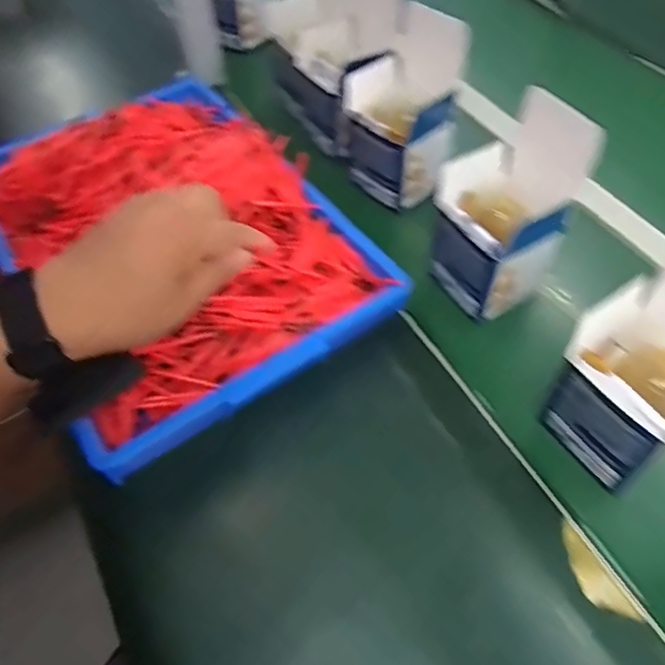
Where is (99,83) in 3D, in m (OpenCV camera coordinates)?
(-0.462, -0.495, 1.112)

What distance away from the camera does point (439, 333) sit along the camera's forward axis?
0.579 m

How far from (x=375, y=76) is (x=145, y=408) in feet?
1.318

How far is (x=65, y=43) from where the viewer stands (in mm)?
996

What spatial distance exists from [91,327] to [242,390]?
145 mm

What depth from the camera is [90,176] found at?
1.815 ft

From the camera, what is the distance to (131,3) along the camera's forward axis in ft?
3.337

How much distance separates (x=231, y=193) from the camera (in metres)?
0.530

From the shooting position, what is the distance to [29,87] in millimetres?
1027

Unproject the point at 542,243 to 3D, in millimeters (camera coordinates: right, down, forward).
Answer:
(180, -77, 473)

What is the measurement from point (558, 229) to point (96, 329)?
1.200ft

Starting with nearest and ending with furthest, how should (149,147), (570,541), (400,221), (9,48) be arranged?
(570,541)
(149,147)
(400,221)
(9,48)

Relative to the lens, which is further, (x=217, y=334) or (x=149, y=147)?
(x=149, y=147)

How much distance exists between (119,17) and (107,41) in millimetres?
52

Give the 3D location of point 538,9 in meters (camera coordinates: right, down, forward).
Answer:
(0.364, -0.569, 0.942)

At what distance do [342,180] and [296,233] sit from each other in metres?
0.175

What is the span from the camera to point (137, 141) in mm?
557

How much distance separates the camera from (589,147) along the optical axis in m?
0.421

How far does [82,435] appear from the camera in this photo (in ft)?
1.281

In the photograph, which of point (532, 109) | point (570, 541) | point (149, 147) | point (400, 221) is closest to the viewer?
point (570, 541)

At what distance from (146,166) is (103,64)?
0.711 metres

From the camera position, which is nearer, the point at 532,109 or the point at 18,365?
the point at 18,365

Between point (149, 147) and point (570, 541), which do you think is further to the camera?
point (149, 147)
